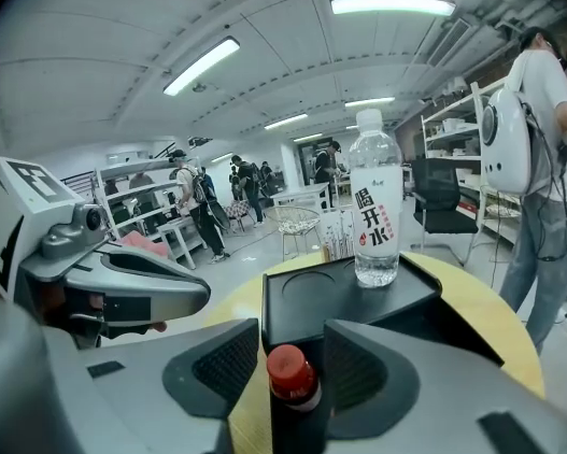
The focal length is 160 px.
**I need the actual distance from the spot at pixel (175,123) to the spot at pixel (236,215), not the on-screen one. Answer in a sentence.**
A string stretched from the spot at pixel (175,123) to the spot at pixel (236,215) would measure 2.82 m.

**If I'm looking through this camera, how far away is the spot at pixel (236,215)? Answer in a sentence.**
The depth at the spot at pixel (236,215) is 3.85 m.

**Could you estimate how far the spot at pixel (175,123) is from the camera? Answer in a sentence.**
Along the camera's viewing axis, the spot at pixel (175,123) is 3.28 m out.

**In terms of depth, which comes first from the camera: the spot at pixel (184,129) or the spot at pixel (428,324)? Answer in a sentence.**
When the spot at pixel (184,129) and the spot at pixel (428,324) are compared by distance to the camera, the closer is the spot at pixel (428,324).

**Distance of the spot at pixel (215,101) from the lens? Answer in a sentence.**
The distance between the lens and the spot at pixel (215,101) is 2.98 m.

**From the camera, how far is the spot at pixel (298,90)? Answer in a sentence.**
The camera sees the spot at pixel (298,90) at a depth of 3.18 m.

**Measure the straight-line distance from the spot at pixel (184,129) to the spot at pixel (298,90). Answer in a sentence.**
The spot at pixel (184,129) and the spot at pixel (298,90) are 2.94 m apart.

